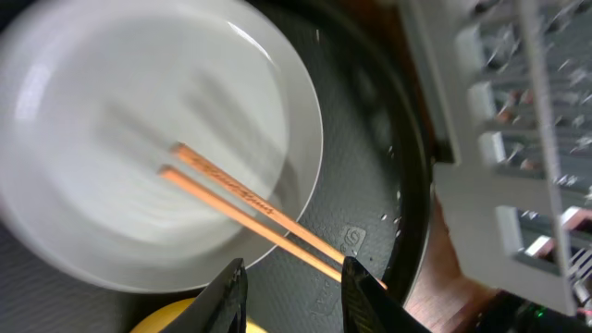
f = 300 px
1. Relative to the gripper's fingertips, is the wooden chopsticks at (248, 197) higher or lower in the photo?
The wooden chopsticks at (248, 197) is higher in the photo.
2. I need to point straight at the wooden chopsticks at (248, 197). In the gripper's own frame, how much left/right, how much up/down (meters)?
Move the gripper 0.029 m left and 0.026 m down.
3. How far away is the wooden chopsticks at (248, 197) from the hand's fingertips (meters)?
That's about 0.095 m.
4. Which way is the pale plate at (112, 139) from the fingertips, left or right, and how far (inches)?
4.4 in left, more or less.
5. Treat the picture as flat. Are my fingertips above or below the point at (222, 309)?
The fingertips appear above the point at (222, 309) in the picture.
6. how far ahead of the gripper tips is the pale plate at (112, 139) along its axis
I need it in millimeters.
Close to 99 mm.
